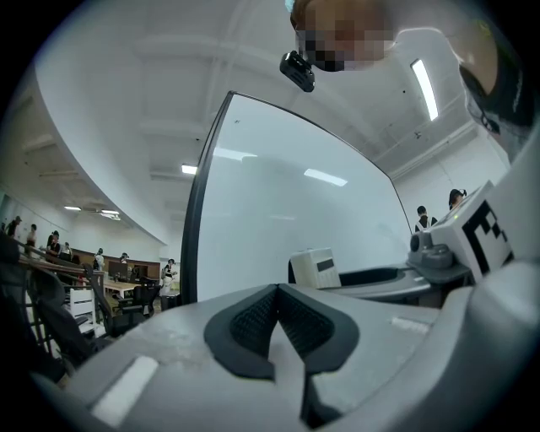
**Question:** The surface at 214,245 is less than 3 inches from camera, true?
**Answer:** Nope.

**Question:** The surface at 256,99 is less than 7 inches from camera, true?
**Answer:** Nope.

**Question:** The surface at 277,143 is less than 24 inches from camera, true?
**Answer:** Yep.

